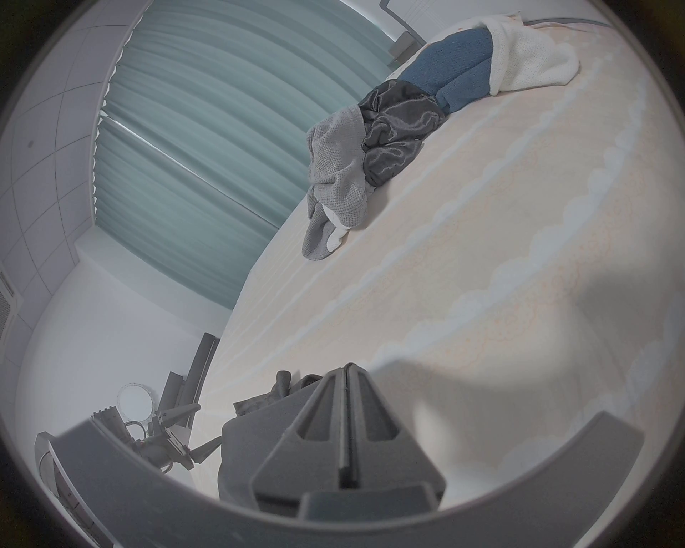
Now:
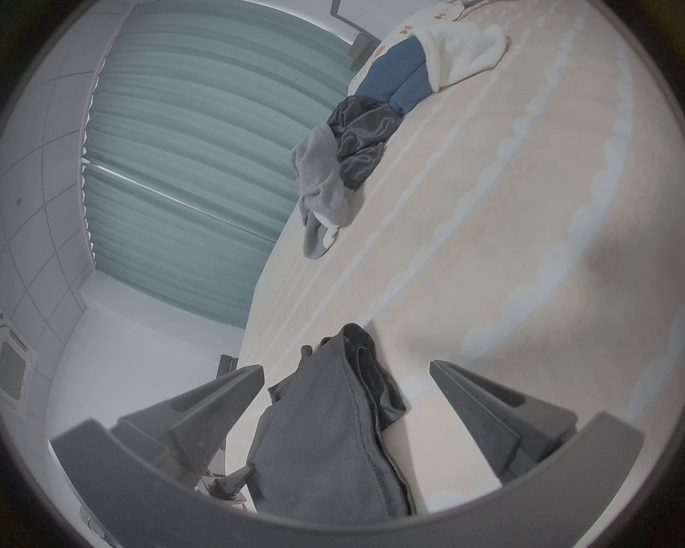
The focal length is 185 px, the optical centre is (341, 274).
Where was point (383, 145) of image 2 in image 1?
[420, 141]
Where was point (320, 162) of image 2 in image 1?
[342, 146]
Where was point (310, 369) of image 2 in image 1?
[286, 409]
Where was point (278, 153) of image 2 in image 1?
[298, 139]
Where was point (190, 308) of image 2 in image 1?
[182, 280]
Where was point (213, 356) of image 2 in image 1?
[197, 333]
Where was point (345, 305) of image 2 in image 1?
[341, 336]
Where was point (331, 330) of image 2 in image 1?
[318, 362]
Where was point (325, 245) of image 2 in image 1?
[329, 247]
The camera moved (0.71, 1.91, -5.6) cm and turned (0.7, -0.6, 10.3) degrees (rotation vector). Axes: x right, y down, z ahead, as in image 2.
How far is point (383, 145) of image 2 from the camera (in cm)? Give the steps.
Same point in image 1: (420, 141)
Lens distortion: too large to triangulate
Depth by eye ≈ 27.2 cm
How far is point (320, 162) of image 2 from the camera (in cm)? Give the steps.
Same point in image 1: (342, 146)
Lens distortion: too large to triangulate
Depth by eye ≈ 27.9 cm
